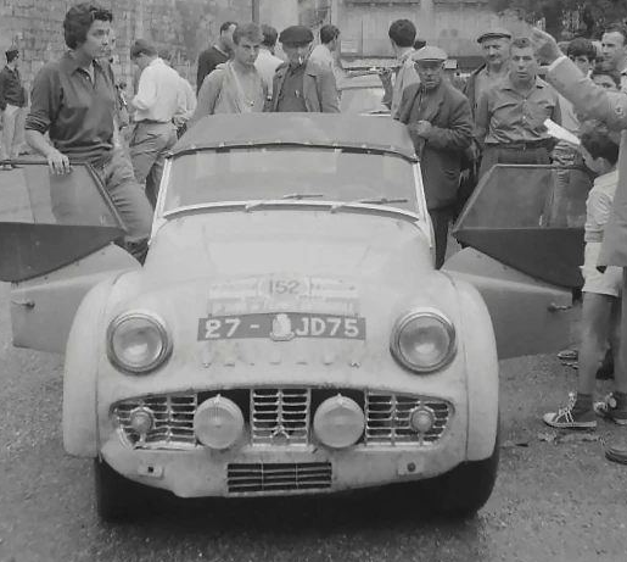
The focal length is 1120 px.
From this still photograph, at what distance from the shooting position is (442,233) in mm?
7277

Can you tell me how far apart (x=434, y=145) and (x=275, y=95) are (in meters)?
1.38

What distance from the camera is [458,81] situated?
40.6ft

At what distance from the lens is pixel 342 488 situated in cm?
379

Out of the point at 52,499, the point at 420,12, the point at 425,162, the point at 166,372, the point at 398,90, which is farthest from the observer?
the point at 420,12

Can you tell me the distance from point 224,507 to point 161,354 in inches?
32.9

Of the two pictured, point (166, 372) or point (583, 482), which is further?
point (583, 482)

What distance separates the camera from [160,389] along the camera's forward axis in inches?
146

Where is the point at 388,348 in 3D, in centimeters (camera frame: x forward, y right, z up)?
(381, 26, -23)

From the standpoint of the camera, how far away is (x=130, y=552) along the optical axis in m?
3.90

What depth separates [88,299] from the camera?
4.15 metres

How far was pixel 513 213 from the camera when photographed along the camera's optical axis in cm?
527

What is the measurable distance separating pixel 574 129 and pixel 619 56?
37.9 inches

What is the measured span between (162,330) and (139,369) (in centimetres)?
15

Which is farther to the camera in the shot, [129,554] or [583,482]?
[583,482]

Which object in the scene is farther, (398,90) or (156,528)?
(398,90)

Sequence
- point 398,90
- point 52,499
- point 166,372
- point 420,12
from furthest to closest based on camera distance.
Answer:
point 420,12 > point 398,90 > point 52,499 > point 166,372

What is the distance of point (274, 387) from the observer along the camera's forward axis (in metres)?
3.69

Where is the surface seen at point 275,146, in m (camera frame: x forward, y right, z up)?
(5.14, -0.17, 0.61)

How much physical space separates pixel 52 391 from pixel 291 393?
2.66 m

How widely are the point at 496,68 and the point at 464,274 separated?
380 centimetres

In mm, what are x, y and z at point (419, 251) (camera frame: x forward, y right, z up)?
(4640, 438, 121)

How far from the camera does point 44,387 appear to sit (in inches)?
241
